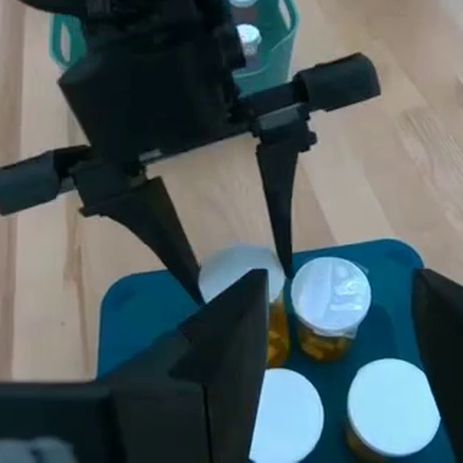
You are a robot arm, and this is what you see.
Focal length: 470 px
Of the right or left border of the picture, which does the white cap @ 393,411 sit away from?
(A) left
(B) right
A
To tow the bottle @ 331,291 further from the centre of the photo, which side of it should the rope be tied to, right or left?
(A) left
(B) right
B
